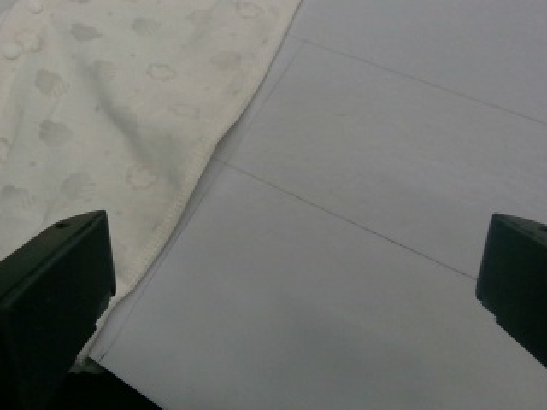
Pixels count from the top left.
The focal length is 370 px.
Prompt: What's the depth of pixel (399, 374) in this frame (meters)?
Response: approx. 0.150 meters

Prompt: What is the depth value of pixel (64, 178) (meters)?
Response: approx. 0.186 meters

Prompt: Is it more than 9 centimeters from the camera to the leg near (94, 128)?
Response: yes

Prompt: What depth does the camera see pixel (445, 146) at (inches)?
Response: approx. 7.5 inches

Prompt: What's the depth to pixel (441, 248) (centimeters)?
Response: approx. 16.9 centimeters

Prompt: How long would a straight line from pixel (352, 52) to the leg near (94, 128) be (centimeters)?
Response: approx. 15.1 centimeters

